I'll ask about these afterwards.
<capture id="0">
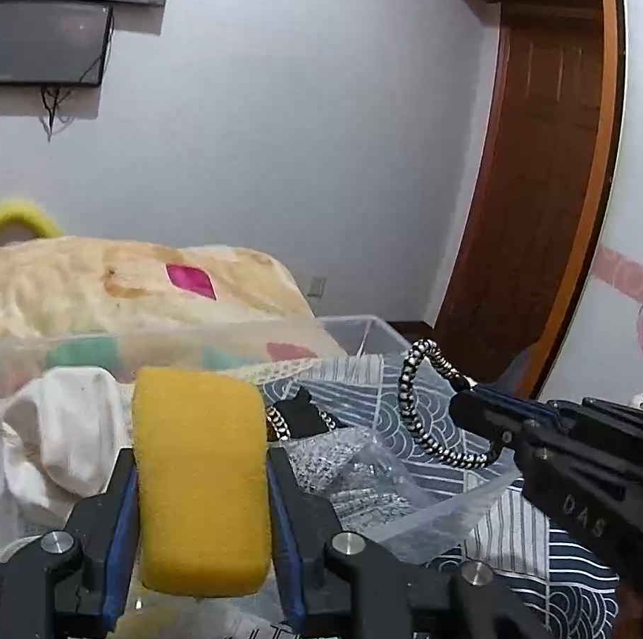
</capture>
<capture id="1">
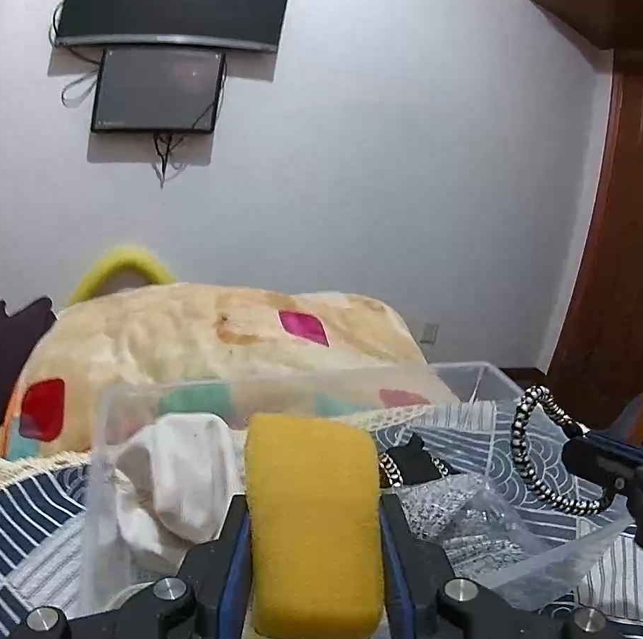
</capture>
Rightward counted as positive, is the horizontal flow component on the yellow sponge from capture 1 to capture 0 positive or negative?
Negative.

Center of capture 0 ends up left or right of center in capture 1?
Right.

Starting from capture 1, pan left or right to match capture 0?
Right.

